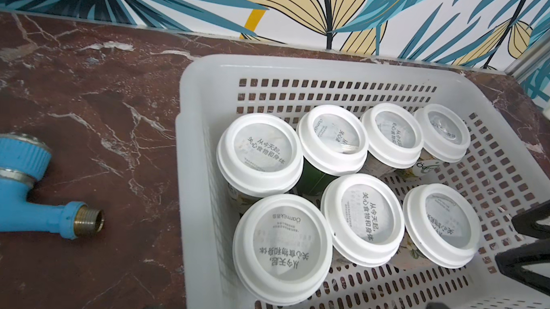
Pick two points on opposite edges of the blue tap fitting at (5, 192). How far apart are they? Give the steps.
Real size: about 7.1 cm
Endpoints: (3, 133), (7, 231)
Size in the image = sqrt((7 - 3)^2 + (231 - 133)^2) = 98 px
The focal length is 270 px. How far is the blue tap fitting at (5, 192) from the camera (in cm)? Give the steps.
Distance from the camera = focal length * real size / size in the image = 270 * 7.1 / 98 = 19.6 cm
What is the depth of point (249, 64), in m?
0.241
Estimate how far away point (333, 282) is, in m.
0.267
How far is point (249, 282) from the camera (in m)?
0.172
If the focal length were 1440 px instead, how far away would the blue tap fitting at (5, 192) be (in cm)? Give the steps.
Distance from the camera = focal length * real size / size in the image = 1440 * 7.1 / 98 = 104.3 cm
